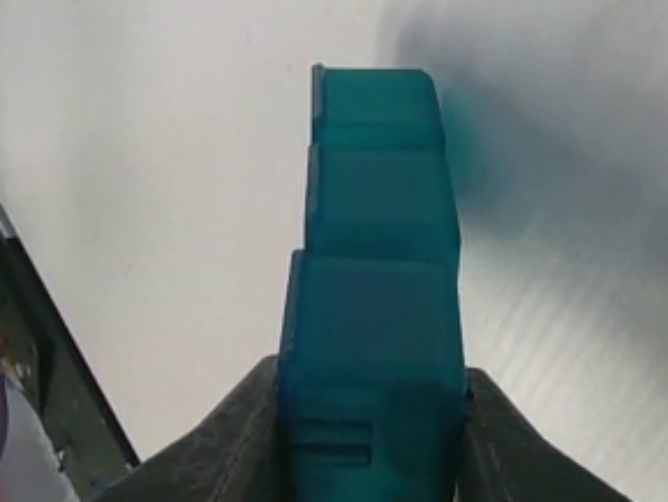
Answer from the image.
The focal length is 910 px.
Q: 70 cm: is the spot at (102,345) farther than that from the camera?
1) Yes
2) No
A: 2
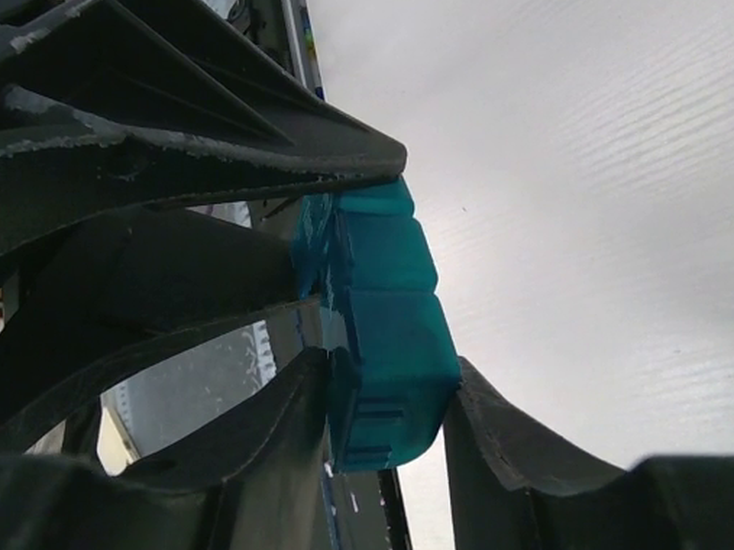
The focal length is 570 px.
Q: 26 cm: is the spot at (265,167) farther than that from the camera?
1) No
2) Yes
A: 1
